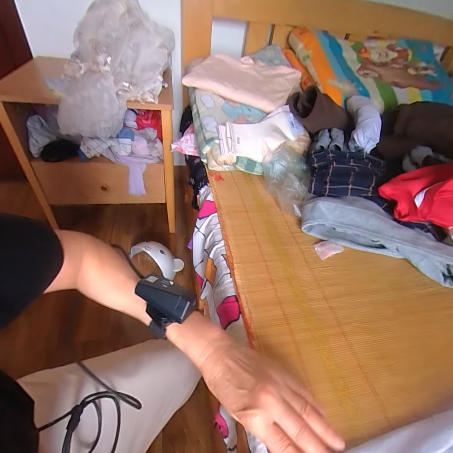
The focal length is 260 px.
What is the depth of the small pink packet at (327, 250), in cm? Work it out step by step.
Opposite edges: (318, 256), (341, 245)
Physical size ≈ 5.1 cm
Size in the image = √((341 − 318)² + (256 − 245)²) = 25 px
Distance = focal length × physical size ÷ size in the image = 260 × 5.1 ÷ 25 = 53.0 cm
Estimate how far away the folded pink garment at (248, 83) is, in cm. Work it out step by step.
Opposite edges: (196, 63), (291, 94)
Physical size ≈ 30.2 cm
Size in the image = √((291 − 196)² + (94 − 63)²) = 100 px
Distance = focal length × physical size ÷ size in the image = 260 × 30.2 ÷ 100 = 78.5 cm
